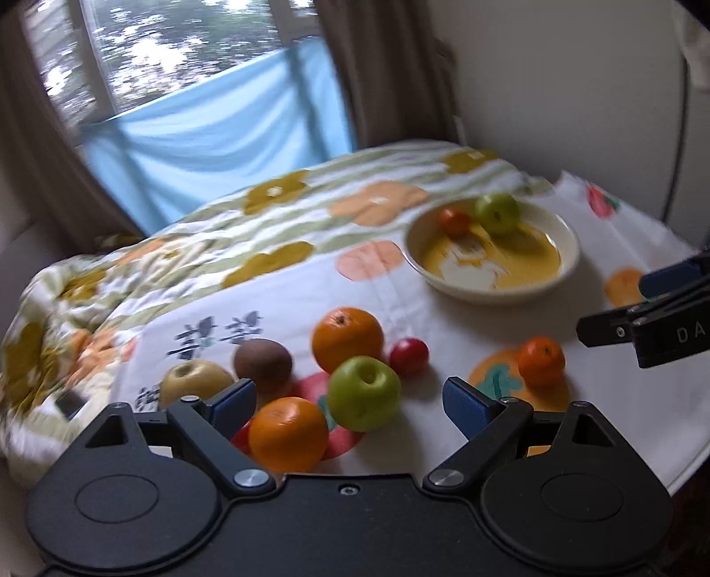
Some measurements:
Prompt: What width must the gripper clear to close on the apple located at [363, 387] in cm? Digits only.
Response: 4.9

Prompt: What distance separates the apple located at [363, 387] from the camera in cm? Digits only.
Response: 21.2

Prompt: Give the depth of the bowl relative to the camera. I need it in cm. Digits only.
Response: 38.5

